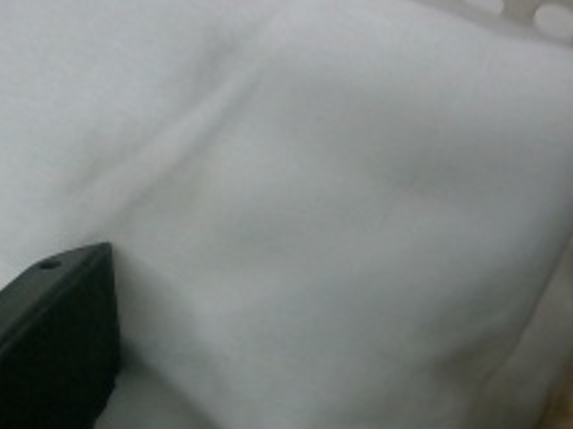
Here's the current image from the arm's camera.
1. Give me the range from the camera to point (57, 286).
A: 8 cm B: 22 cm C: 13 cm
A
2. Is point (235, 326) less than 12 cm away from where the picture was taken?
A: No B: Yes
B
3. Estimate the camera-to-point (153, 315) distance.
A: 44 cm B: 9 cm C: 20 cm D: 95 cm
B
